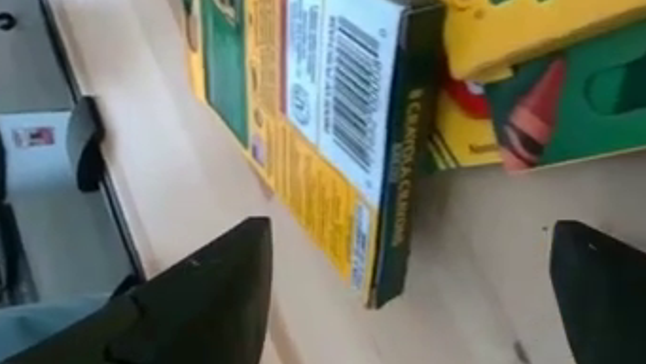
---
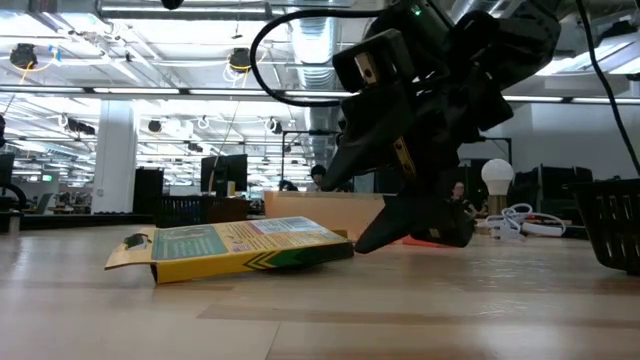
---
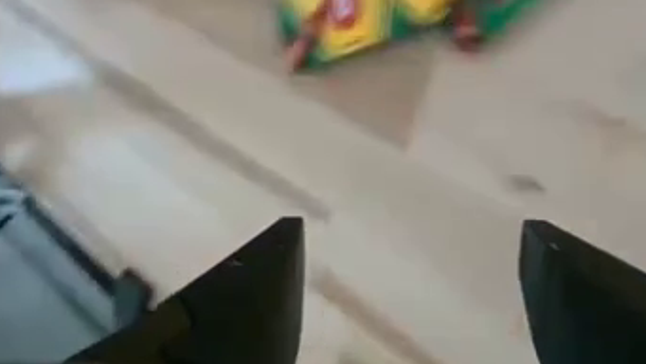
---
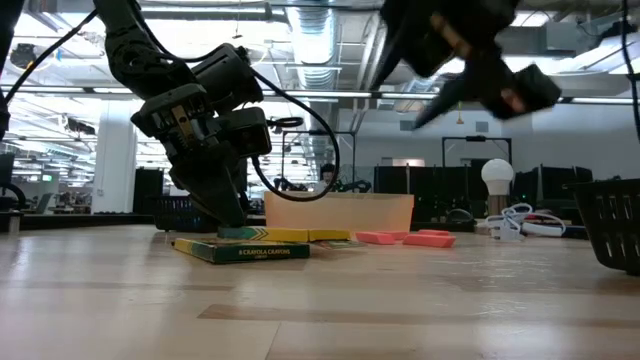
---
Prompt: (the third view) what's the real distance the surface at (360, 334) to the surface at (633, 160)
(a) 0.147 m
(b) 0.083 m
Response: a

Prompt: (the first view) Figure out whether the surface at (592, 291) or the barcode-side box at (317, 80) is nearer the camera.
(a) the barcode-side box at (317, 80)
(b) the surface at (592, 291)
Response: b

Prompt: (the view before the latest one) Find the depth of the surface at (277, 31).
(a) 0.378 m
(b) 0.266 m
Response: b

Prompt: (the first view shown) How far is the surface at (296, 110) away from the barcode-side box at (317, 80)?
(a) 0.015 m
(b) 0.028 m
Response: a

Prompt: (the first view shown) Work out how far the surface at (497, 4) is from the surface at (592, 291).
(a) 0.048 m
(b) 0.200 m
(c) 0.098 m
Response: a

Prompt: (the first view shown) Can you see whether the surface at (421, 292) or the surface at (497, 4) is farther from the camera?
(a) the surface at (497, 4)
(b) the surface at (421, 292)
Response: b

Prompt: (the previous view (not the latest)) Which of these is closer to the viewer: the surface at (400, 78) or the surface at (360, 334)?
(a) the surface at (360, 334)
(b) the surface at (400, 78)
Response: b

